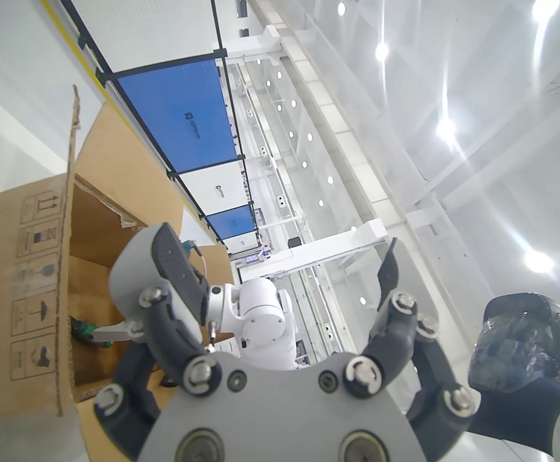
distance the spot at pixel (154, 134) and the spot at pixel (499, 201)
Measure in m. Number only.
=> 5.23
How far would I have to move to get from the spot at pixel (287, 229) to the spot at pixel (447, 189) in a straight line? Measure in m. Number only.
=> 4.44
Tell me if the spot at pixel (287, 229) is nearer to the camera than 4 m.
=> No.
